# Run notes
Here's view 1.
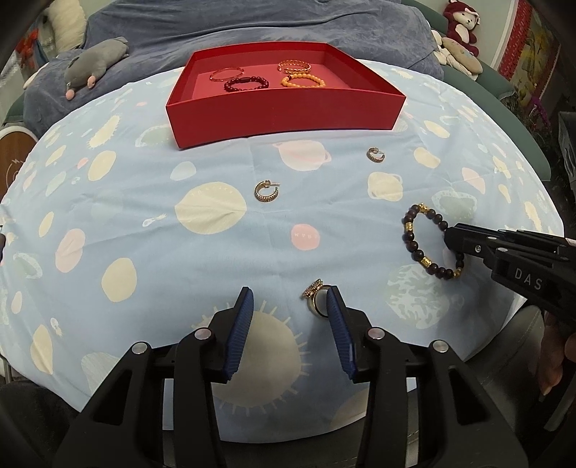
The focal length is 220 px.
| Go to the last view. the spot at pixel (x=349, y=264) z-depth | 14.0 centimetres |
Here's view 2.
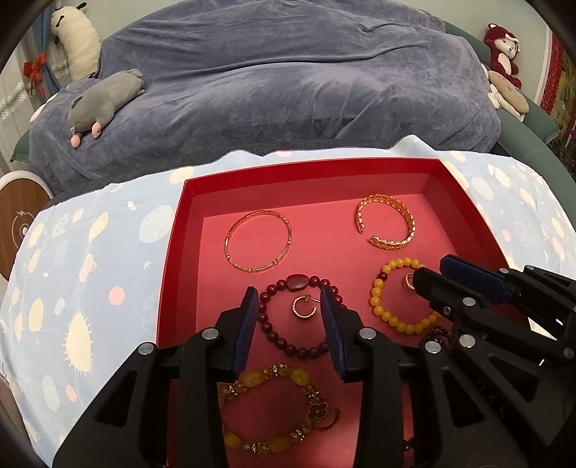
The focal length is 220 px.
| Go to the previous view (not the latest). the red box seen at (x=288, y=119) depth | 19.1 centimetres |
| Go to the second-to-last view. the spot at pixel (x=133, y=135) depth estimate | 20.1 centimetres |
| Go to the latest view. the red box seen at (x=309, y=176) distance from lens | 18.3 centimetres |
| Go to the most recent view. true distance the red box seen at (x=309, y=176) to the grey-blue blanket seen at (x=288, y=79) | 61.7 centimetres |
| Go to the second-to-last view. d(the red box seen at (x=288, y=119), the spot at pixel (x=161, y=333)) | 20.4 centimetres |
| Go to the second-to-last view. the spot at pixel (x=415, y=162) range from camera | 20.0 centimetres |
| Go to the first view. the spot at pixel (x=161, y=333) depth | 10.9 centimetres |
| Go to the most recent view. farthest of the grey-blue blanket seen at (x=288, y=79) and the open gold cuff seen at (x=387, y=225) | the grey-blue blanket |
